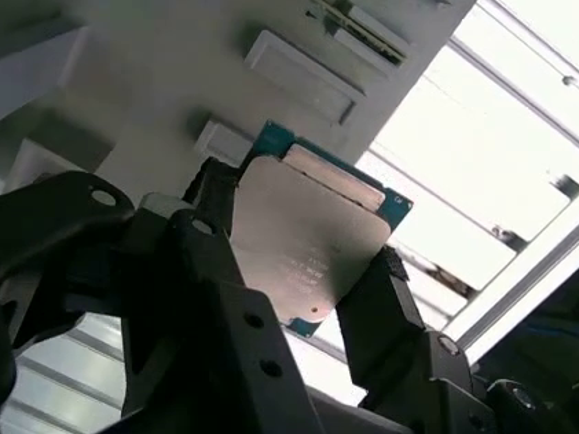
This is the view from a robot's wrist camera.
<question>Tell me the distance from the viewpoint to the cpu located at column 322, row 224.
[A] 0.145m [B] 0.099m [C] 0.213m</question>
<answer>[A] 0.145m</answer>
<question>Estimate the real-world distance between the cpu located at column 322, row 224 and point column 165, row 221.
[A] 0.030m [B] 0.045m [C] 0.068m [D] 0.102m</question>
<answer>[B] 0.045m</answer>
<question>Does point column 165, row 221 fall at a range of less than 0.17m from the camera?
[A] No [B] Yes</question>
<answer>[B] Yes</answer>
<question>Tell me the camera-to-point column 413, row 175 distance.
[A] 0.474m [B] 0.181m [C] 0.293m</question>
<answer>[C] 0.293m</answer>
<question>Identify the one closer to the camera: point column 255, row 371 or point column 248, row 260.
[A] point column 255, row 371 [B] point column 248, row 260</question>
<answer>[A] point column 255, row 371</answer>
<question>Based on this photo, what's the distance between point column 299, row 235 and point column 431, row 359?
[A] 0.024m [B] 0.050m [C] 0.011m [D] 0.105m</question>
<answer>[B] 0.050m</answer>
